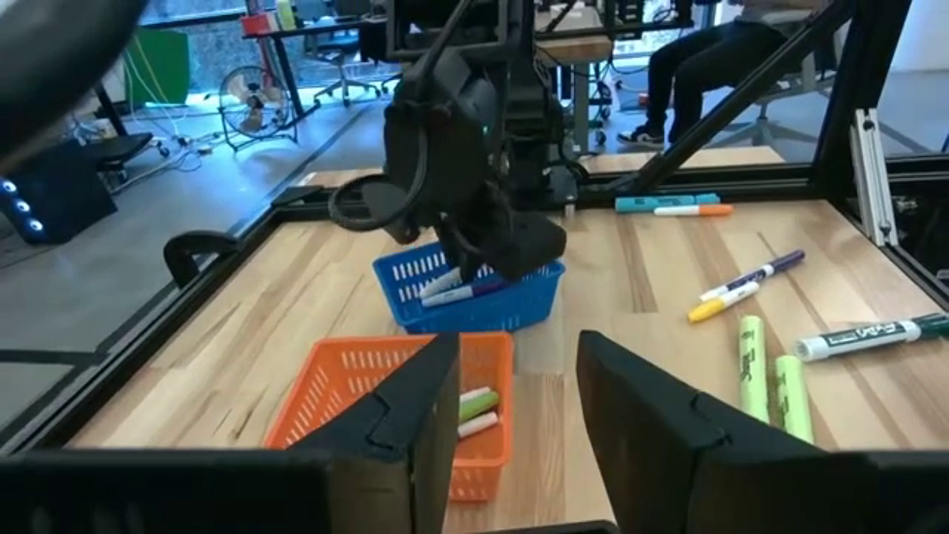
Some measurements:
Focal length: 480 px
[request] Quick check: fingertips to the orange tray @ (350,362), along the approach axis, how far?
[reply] About 0.234 m
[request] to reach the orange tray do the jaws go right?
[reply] No
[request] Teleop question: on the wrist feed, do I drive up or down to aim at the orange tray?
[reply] Down
